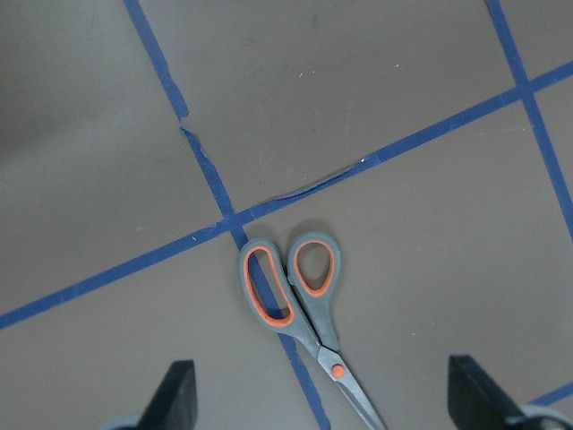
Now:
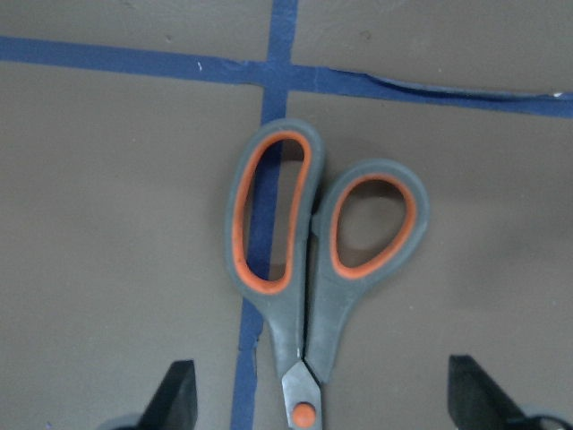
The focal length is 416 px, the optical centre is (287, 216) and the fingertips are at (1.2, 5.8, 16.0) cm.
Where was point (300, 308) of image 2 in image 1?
[306, 322]
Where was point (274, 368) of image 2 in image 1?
[310, 357]
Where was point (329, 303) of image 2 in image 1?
[318, 312]
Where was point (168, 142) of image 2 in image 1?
[199, 281]
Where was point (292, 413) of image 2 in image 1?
[332, 373]
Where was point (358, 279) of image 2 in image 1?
[324, 293]
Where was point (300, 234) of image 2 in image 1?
[286, 289]
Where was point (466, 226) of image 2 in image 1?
[358, 240]
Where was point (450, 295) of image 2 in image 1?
[371, 273]
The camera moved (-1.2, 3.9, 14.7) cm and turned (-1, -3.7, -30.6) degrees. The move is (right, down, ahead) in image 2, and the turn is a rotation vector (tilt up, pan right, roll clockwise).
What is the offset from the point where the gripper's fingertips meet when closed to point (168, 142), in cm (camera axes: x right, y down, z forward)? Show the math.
Match in image 1: (199, 281)
Lens distortion: small
Corrected for the turn = (199, 281) rotated by (1, 3.7, 30.6) degrees = (207, 227)
Shift in y = 227 - 142 = 85 px
Pixels from centre = 227 - 216 = 11 px
Depth = (focal length * move down - pixels from centre * move ahead) / shift = (416 * 3.9 - 11 * 14.7) / 85 = (1622.4 - 161.7) / 85 = 1460.7 / 85 = 17.2 cm
Right of the camera = (x - centre x) * depth / focal length = (168 - 287) * 17.2 / 416 = -4.9 cm
Down from the camera = (y - centre y) * depth / focal length = (142 - 216) * 17.2 / 416 = -3.1 cm
From the fingertips = (right, down, depth) - fingertips = (-4.9, -3.1, 17.2) - (1.2, 5.8, 16.0) = (-6.1, -8.9, 1.2) cm
Between the fingers? no
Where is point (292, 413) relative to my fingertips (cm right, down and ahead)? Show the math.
Match in image 1: (332, 373)
Lens distortion: small
Corrected for the turn = (332, 373) rotated by (1, 3.7, 30.6) degrees = (273, 373)
Shift in y = 373 - 413 = -40 px
Pixels from centre = 373 - 216 = 157 px
Depth = (focal length * move down - pixels from centre * move ahead) / shift = (416 * 3.9 - 157 * 14.7) / (-40) = (1622.4 - 2307.9) / (-40) = -685.5 / (-40) = 17.1 cm
Right of the camera = (x - centre x) * depth / focal length = (292 - 287) * 17.1 / 416 = 0.2 cm
Down from the camera = (y - centre y) * depth / focal length = (413 - 216) * 17.1 / 416 = 8.1 cm
From the fingertips = (right, down, depth) - fingertips = (0.2, 8.1, 17.1) - (1.2, 5.8, 16.0) = (-1.0, 2.3, 1.1) cm
Between the fingers? no
